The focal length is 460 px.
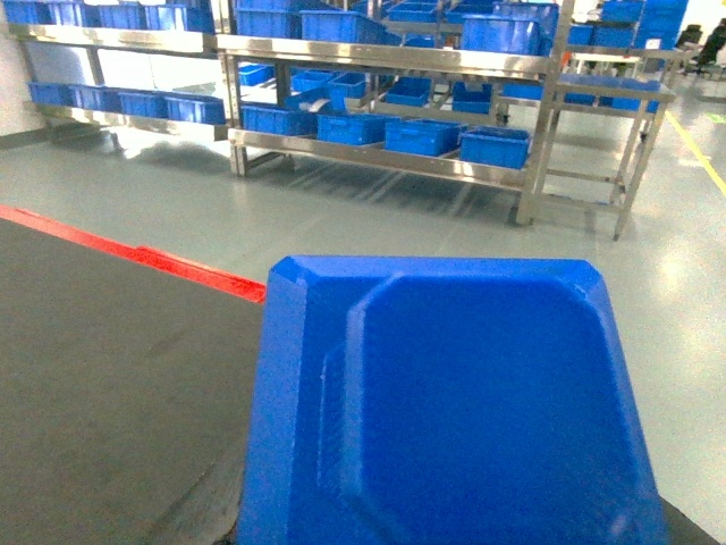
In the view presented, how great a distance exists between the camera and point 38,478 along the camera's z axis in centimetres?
30.1

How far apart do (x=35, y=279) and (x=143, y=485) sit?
0.35m

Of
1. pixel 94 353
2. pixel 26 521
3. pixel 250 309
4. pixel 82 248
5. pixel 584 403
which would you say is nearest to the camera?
pixel 584 403

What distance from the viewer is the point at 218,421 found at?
35.1 centimetres

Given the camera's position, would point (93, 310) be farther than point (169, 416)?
Yes

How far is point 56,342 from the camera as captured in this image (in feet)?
1.39

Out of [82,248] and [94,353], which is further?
[82,248]

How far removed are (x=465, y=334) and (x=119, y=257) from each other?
607mm

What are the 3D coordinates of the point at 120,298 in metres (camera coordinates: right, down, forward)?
(-0.272, 0.015, 0.492)

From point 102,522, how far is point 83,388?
13.4 cm

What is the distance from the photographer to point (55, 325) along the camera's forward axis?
44.7 centimetres

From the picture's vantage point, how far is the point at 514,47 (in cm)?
218.5

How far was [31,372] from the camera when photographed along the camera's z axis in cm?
38.6

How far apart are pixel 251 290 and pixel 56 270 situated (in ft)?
0.78

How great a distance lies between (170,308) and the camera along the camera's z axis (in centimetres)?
47.8

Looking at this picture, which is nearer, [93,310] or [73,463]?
[73,463]

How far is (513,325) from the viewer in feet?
0.21

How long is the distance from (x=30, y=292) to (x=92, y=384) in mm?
198

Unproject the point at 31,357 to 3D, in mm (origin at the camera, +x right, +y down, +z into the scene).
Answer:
(-303, 65, 404)

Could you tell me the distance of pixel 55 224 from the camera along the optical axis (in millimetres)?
666

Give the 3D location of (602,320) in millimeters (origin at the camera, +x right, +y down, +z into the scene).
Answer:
(32, 5, 64)

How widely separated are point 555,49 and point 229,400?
243.2cm

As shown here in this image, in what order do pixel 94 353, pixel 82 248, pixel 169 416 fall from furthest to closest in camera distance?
pixel 82 248 > pixel 94 353 > pixel 169 416
